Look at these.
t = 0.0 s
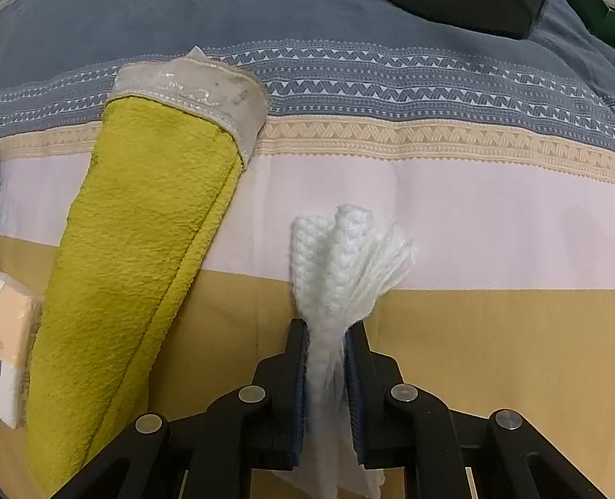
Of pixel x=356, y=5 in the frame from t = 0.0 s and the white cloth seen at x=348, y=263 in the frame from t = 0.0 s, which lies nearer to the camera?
The white cloth seen at x=348, y=263 in the frame from t = 0.0 s.
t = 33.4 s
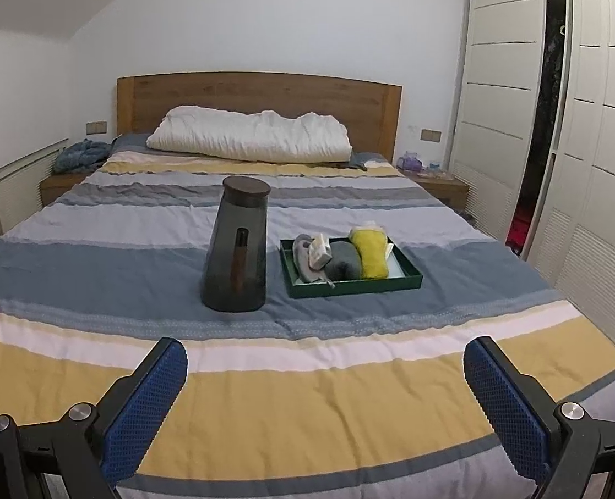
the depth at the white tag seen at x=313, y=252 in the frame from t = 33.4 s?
81.2 cm.
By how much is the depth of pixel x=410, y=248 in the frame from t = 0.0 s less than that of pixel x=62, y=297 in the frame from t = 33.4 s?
49.1 cm.
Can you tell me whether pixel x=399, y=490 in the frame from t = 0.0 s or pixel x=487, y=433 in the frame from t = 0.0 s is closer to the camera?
Pixel x=487, y=433 in the frame from t = 0.0 s.
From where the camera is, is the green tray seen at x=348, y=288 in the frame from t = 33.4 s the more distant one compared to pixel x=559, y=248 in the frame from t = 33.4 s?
No.
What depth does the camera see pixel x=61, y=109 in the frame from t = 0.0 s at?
17.0 cm.
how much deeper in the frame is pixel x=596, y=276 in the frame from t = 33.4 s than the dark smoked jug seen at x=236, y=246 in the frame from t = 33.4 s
41.6 cm.
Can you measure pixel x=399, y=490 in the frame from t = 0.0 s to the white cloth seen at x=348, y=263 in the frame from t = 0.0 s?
9.0 cm.
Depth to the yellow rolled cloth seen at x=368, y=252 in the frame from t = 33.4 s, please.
83.0 cm.
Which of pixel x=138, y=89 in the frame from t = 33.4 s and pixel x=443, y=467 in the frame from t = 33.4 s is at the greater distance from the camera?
Pixel x=138, y=89 in the frame from t = 33.4 s.
